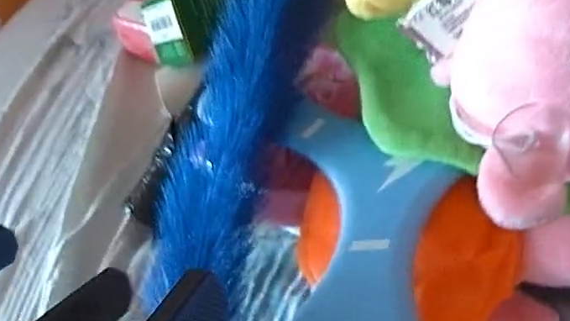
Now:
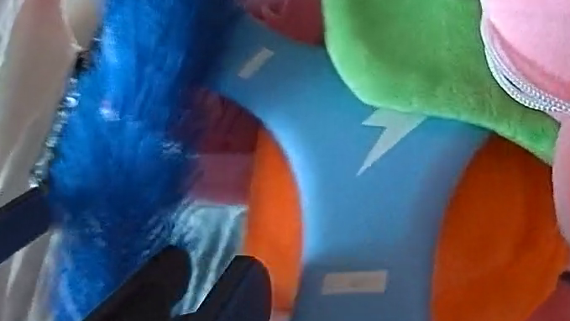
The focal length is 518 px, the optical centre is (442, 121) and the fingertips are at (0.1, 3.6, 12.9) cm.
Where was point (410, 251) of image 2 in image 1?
[406, 231]
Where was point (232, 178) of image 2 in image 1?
[292, 207]
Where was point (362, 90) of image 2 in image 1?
[383, 144]
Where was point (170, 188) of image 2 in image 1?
[243, 214]
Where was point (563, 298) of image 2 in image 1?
[525, 304]
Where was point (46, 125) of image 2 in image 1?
[140, 170]
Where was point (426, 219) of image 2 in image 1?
[418, 216]
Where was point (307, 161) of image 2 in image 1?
[346, 185]
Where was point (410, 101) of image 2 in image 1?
[412, 149]
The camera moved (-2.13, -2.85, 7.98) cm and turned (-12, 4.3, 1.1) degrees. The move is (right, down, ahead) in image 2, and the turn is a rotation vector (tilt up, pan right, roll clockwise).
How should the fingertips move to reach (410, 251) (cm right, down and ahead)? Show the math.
In image 1: (406, 231)
Lens distortion: small
With the camera's turn undone = (406, 231) rotated by (12, -4.3, -1.1) degrees = (369, 122)
Parallax in y = 122 - 251 = -129 px
Pixels from centre = 122 - 121 = 1 px
Depth = (focal length * move down - pixels from centre * move ahead) / parallax = (518 * (-2.85) - 1 * 7.98) / (-129) = (-1476.3 - 7.98) / (-129) = -1484.28 / (-129) = 11.5 cm
Right of the camera = (x - centre x) * depth / focal length = (410 - 442) * 11.5 / 518 = -0.7 cm
Down from the camera = (y - centre y) * depth / focal length = (251 - 121) * 11.5 / 518 = 2.9 cm
Offset = (right, down, depth) - fingertips = (-0.7, 2.9, 11.5) - (0.1, 3.6, 12.9) = (-0.8, -0.7, -1.4) cm
Would closing now pinch that exact spot? maybe
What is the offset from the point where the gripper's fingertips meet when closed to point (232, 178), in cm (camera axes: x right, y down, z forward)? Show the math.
In image 1: (292, 207)
Lens distortion: large, but it has little effect on this depth
With the camera's turn undone = (292, 207) rotated by (12, -4.3, -1.1) degrees = (252, 102)
Parallax in y = 102 - 178 = -76 px
Pixels from centre = 102 - 121 = -19 px
Depth = (focal length * move down - pixels from centre * move ahead) / parallax = (518 * (-2.85) - (-19) * 7.98) / (-76) = (-1476.3 - (-151.62)) / (-76) = -1324.68 / (-76) = 17.4 cm
Right of the camera ~ -7.5 cm
Down from the camera ~ 2.0 cm
Offset = (right, down, depth) - fingertips = (-7.5, 2.0, 17.4) - (0.1, 3.6, 12.9) = (-7.6, -1.6, 4.5) cm
Would closing now pinch that exact spot? no
